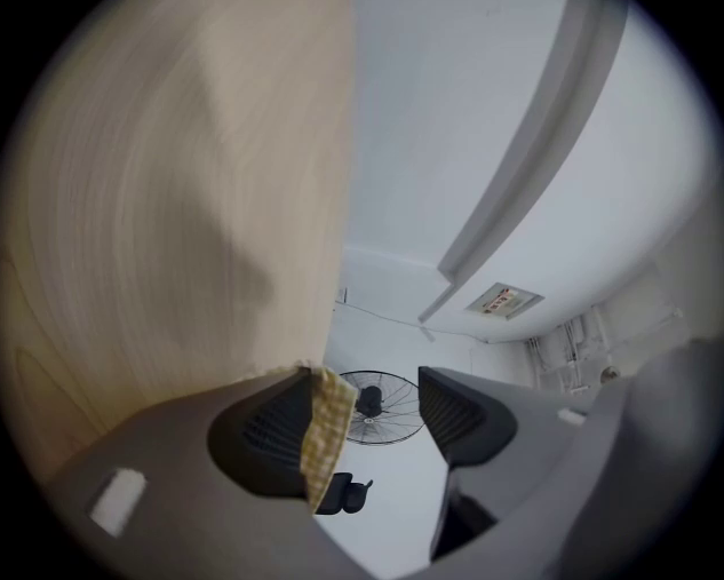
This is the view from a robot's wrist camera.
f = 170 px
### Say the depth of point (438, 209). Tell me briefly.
I'd say 79.7 cm.

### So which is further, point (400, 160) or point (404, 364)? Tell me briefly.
Probably point (404, 364).

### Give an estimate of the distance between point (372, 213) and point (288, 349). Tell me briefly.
84.9 cm or so.

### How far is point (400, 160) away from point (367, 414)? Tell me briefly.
Roughly 141.1 cm in a straight line.

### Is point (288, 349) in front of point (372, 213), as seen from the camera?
yes

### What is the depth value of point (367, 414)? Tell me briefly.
Roughly 95.9 cm.

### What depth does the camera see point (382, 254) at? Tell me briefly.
I'd estimate 114.6 cm.

